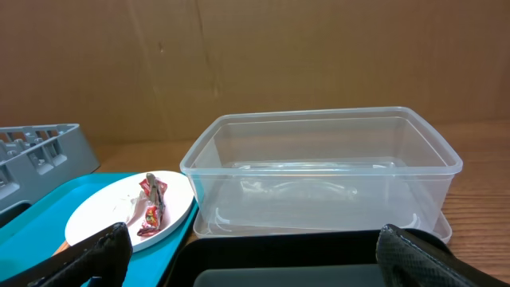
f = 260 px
### Is the round white plate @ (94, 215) sitting left or right of the fingertips?
left

### If we only count the gripper's forward direction, how far is the round white plate from the fingertips? [centimeters] Just the number.
24.4

